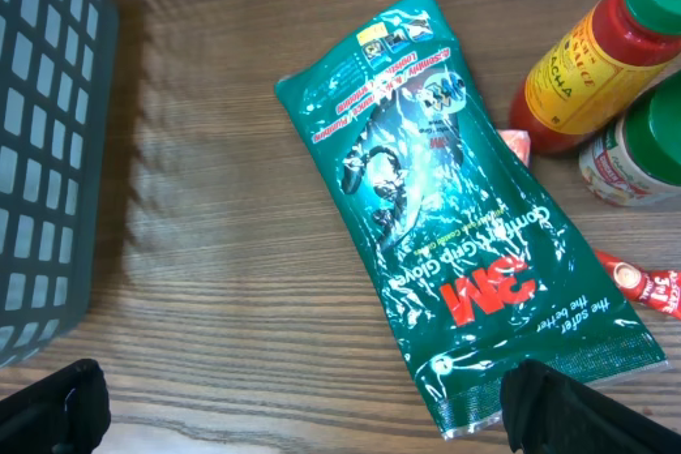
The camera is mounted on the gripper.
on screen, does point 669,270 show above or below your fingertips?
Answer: Point 669,270 appears above the fingertips in the camera image.
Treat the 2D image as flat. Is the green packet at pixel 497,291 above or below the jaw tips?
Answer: The green packet at pixel 497,291 appears above the jaw tips in the 2D image.
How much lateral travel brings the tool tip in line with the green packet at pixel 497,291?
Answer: 12.0 cm to the right, roughly.
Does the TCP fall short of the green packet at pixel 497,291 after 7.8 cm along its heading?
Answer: Yes
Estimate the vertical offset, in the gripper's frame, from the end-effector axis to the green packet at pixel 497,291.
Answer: The gripper should go 8.2 cm down.
